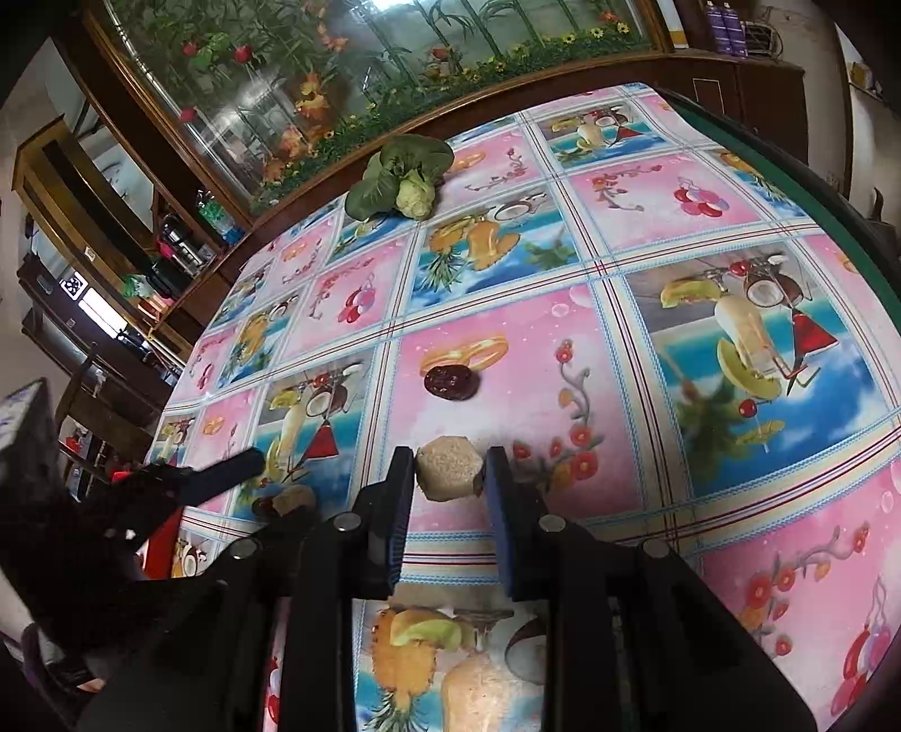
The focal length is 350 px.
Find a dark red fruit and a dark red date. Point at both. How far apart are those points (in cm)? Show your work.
Dark red fruit: pixel (262, 507), depth ≈ 18.4 cm
Dark red date: pixel (451, 383), depth ≈ 17.0 cm
Offset across the image ≈ 14.3 cm
Depth offset = 18.4 - 17.0 = 1.4 cm
Straight-line distance = √(offset across the image² + depth offset²) = √(14.3² + 1.4²) = 14.4 cm
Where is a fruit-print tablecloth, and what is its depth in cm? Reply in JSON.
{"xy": [620, 349], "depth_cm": 15.1}
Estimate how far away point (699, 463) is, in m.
0.105
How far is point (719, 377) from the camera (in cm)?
11.8
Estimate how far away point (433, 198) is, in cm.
32.7
